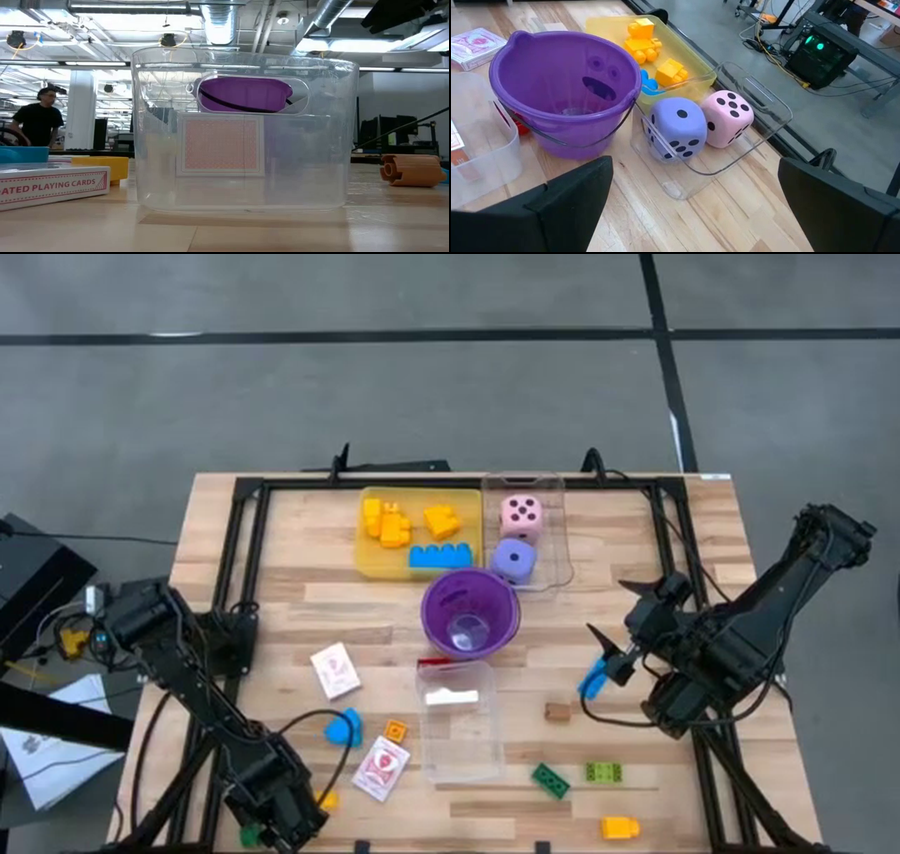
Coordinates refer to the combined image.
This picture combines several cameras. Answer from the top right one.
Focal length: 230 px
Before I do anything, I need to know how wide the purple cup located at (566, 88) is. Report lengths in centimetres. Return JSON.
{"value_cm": 16.8}
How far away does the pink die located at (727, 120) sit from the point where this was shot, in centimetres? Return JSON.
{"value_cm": 38.4}
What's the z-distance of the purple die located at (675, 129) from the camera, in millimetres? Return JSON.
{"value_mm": 331}
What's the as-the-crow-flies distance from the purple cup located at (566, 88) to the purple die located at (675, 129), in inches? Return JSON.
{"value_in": 7.5}
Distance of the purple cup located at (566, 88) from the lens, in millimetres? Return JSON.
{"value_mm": 366}
